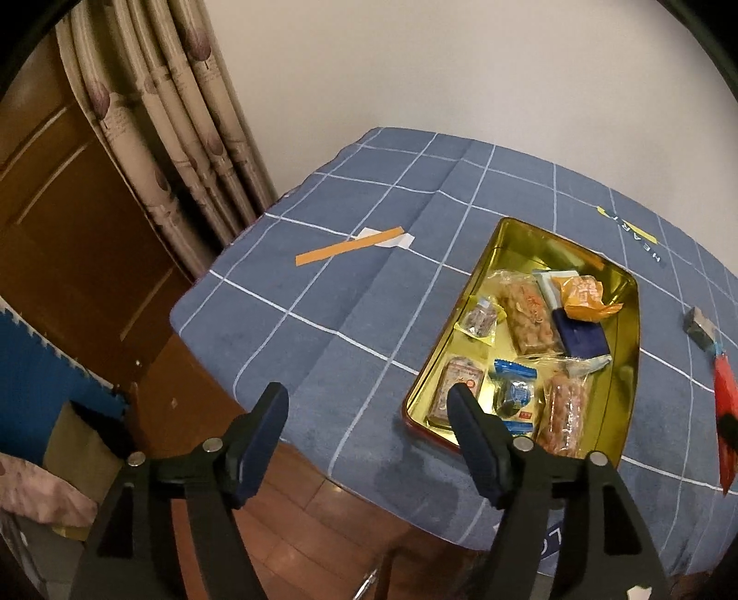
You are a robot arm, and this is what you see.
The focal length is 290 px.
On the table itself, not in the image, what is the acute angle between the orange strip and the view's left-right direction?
14 degrees

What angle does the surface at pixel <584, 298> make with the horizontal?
12 degrees

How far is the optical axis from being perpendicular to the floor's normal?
54 degrees

